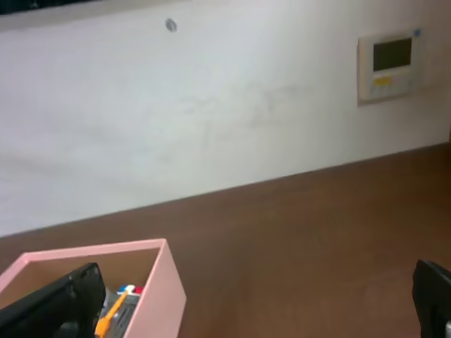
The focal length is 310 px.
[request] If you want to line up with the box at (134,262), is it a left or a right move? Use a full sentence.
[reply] To bring the tool in line with the box, nudge it left.
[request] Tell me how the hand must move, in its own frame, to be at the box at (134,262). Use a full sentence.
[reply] Go 14.0 cm to the left, 18.4 cm down and 21.3 cm forward.
